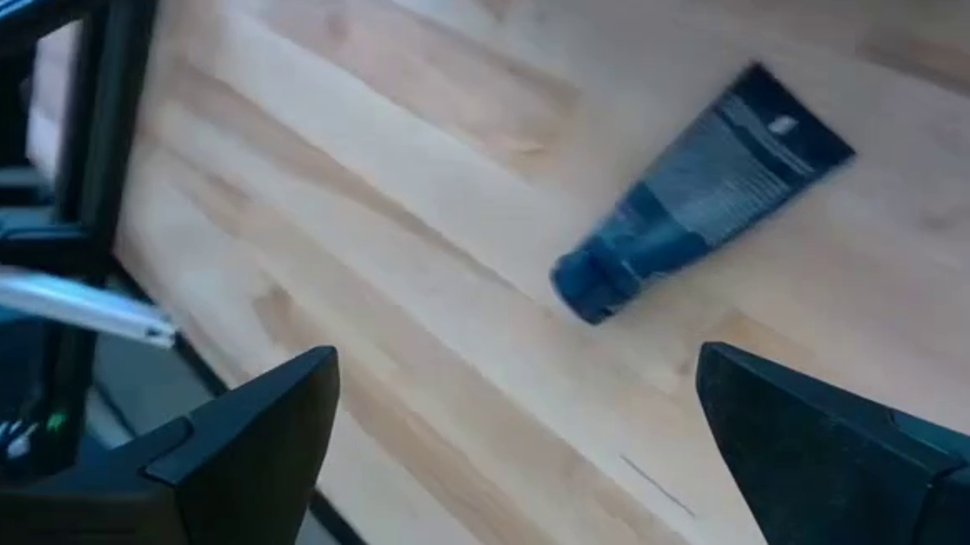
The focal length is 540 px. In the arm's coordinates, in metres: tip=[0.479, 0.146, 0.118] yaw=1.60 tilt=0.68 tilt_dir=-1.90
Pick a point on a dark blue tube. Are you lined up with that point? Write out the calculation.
Dark blue tube: pixel (700, 195)
Going straight down, the gripper lands at: (701, 300)
Gap right in the image ≈ 0.001 m
Gap up in the image ≈ 0.039 m
Image right, in the arm's axes = (cos(yaw), sin(yaw)) = (cos(1.60), sin(1.60)) = (-0.029, 1.000)
Image up, in the arm's axes = (-sin(yaw), cos(yaw)) = (-1.000, -0.029)
Move = gap right × image right + gap up × image up = 0.001 × (-0.029, 1.000) + 0.039 × (-1.000, -0.029) = (-0.039, 0.000) m
Target = tip + move = (0.479, 0.146) + (-0.039, 0.000) = (0.440, 0.146) m
Distance to move = √((-0.039)² + 0.000²) = 0.039 m
Lined up (within 0.02 m)? 0.039 ≥ 0.02, so no
